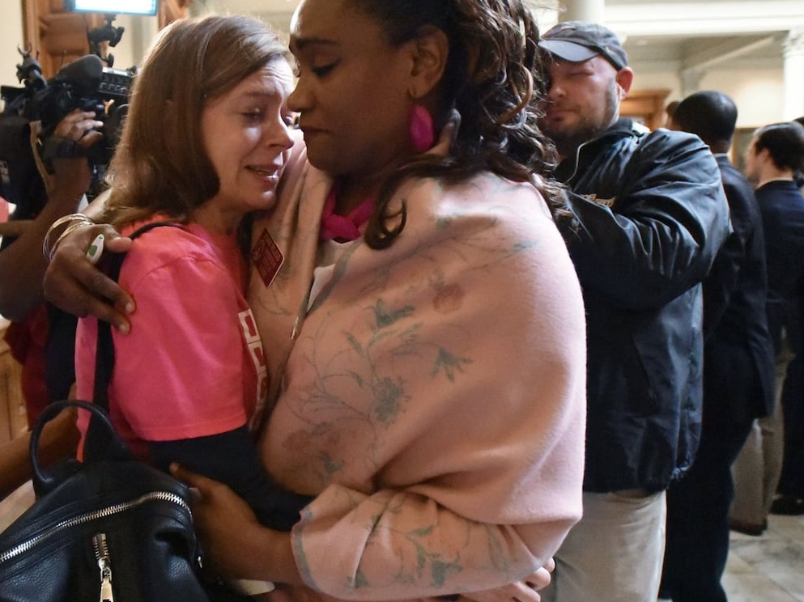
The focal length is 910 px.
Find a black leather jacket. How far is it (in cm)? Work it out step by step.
Location: (642, 298)
Endpoints: (640, 486), (644, 134)
Apparent span = sqrt((644 - 640)^2 + (486 - 134)^2) = 352 px
True span ≈ 73.3 cm
Depth = focal length * true span / apparent span = 910 * 73.3 / 352 = 189.5 cm
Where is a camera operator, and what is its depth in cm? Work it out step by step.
Location: (31, 263)
Endpoints: (27, 413), (66, 115)
Apparent span = sqrt((66 - 27)^2 + (413 - 115)^2) = 301 px
True span ≈ 67.2 cm
Depth = focal length * true span / apparent span = 910 * 67.2 / 301 = 203.2 cm
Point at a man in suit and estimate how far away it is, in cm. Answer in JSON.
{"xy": [724, 393], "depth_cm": 283.7}
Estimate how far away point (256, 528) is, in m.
1.183
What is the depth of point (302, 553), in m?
1.145
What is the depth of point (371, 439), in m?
1.171
